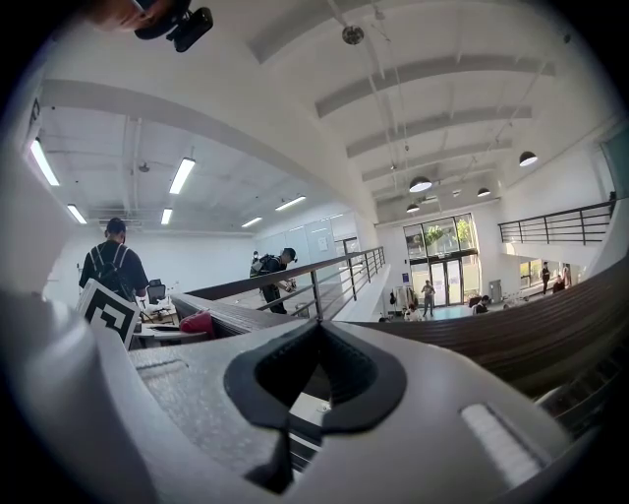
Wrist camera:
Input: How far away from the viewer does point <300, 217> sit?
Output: 5577 mm
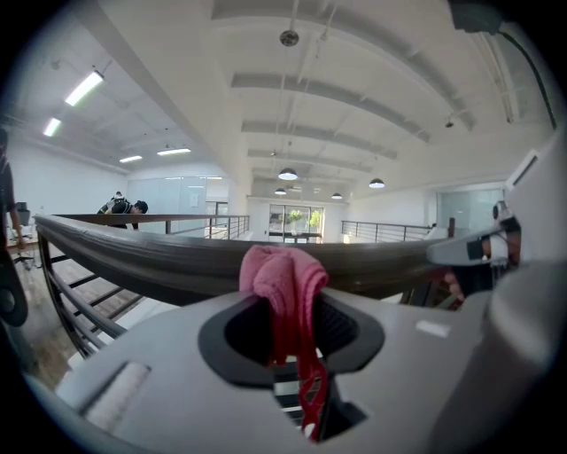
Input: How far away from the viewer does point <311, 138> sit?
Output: 3528 mm
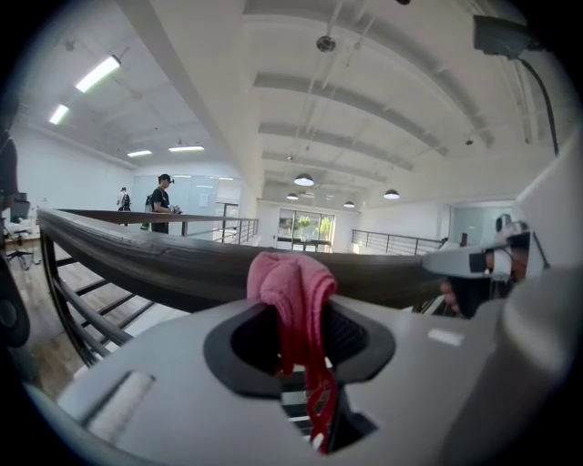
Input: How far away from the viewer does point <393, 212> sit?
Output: 5065 mm
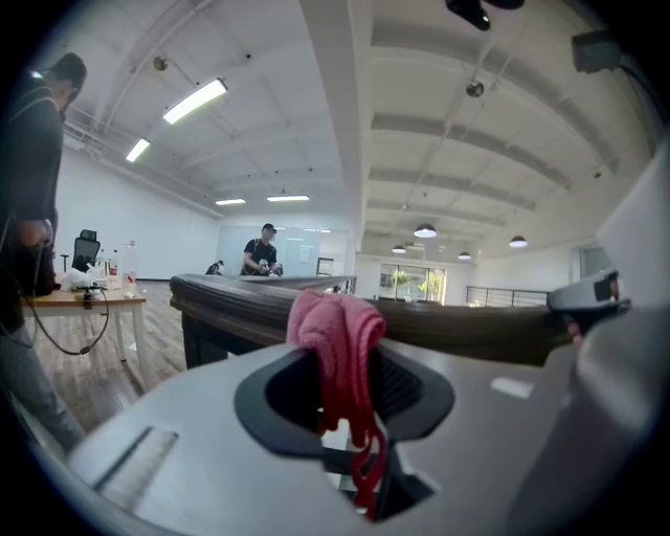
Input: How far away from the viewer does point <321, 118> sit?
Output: 2238 mm
